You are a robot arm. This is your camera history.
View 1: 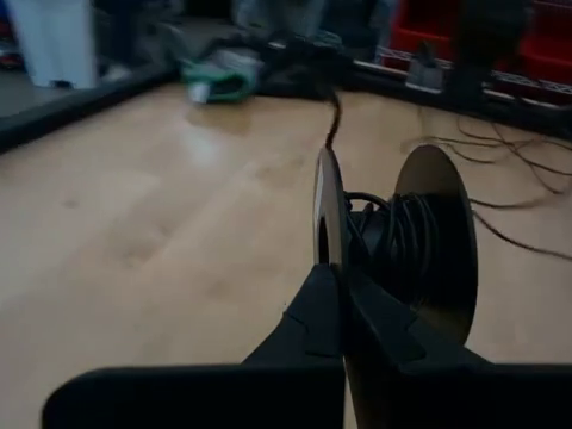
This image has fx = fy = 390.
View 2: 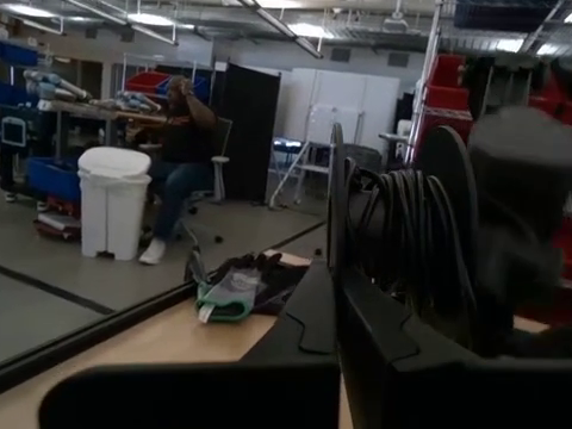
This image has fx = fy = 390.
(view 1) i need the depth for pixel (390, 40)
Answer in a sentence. Pixel (390, 40) is at a depth of 167.5 cm.
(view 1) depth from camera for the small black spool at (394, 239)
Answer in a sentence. The distance between the lens and the small black spool at (394, 239) is 12.6 cm.
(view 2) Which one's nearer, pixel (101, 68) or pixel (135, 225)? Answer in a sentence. Looking at pixel (101, 68) and pixel (135, 225), what sits nearer the lens is pixel (135, 225).
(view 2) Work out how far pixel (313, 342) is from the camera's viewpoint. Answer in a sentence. The depth of pixel (313, 342) is 6.4 cm.
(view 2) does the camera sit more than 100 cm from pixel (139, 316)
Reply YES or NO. NO
